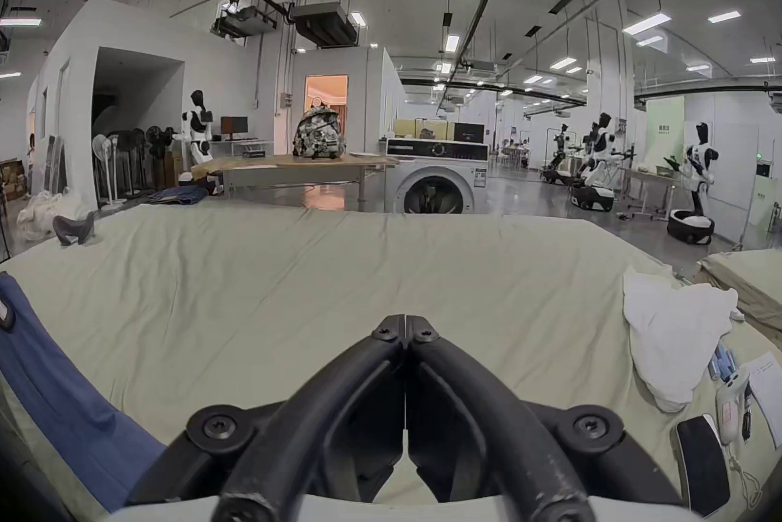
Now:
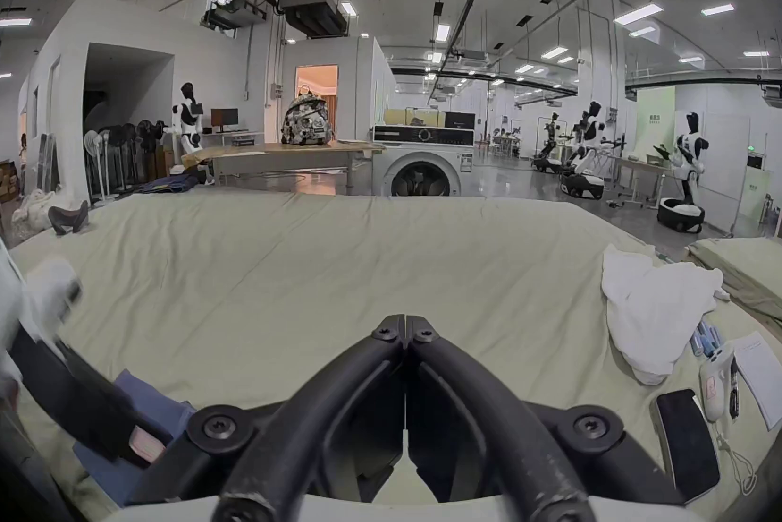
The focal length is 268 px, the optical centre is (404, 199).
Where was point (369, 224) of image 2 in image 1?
[387, 245]
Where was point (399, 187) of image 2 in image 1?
[411, 201]
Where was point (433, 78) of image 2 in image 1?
[442, 89]
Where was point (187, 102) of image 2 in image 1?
[196, 109]
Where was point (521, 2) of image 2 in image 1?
[530, 12]
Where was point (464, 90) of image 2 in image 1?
[473, 101]
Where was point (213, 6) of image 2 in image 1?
[223, 14]
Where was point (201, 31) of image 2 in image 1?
[211, 38]
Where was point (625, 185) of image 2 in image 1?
[635, 196]
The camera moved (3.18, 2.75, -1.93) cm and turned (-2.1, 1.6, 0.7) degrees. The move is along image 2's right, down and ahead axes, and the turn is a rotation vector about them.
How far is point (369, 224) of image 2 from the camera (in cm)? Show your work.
In image 1: (387, 245)
Lens distortion: small
Corrected for the turn = (387, 245) rotated by (2.1, -1.6, -0.7) degrees = (380, 235)
Shift in x = 380 - 369 = 11 px
Pixels from centre = 380 - 404 = -24 px
Depth = (focal length * move right - pixels from centre * move ahead) / shift = (268 * 3.18 - (-24) * (-1.93)) / 11 = (852.24 - 46.32) / 11 = 805.92 / 11 = 73.3 cm
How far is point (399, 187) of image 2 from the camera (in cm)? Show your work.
In image 1: (411, 201)
Lens distortion: small
Corrected for the turn = (411, 201) rotated by (2.1, -1.6, -0.7) degrees = (403, 191)
Shift in x = 403 - 399 = 4 px, too small to triangulate
Depth: about 161.7 cm
